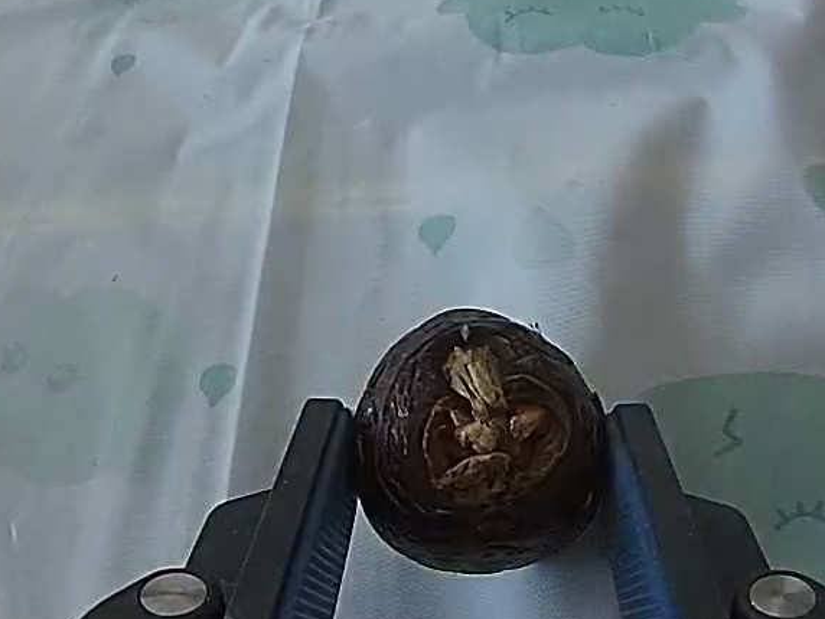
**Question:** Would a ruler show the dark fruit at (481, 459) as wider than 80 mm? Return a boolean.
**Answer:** false

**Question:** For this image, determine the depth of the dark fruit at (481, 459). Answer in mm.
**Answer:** 108

